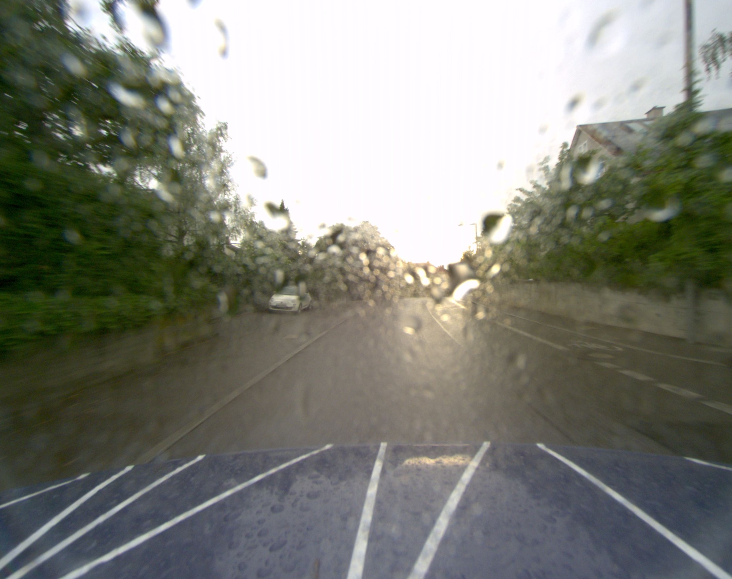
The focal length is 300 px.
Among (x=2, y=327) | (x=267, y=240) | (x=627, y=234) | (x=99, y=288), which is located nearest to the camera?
(x=2, y=327)

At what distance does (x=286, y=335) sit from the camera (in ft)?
34.2

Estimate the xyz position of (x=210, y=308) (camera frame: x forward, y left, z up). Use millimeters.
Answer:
(9097, 4450, -550)

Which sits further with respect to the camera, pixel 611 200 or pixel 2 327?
pixel 611 200

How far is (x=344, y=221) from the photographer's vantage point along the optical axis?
159 feet

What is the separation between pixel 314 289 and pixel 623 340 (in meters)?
16.1

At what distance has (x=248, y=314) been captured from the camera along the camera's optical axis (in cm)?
1494

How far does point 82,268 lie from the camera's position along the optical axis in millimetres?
5507

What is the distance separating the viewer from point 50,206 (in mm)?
5110

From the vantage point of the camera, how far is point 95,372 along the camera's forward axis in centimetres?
518

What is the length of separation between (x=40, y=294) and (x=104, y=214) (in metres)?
1.70

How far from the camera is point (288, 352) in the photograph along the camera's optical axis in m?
7.85

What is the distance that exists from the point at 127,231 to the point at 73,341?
2.54 m

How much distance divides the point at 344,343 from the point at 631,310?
821 centimetres

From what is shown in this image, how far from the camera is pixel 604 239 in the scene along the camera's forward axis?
30.9 ft

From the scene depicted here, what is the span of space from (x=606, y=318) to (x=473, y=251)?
2722 cm

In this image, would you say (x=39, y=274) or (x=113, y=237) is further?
(x=113, y=237)

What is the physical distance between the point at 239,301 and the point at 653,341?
18774 mm

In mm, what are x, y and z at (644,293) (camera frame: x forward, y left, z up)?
(7680, -7473, -107)

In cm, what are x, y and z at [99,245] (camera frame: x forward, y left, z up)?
(558, 457, 75)

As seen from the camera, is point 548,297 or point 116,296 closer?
point 116,296

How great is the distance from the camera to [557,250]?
11664mm

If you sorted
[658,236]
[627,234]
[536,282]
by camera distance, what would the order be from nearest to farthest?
[658,236] < [627,234] < [536,282]
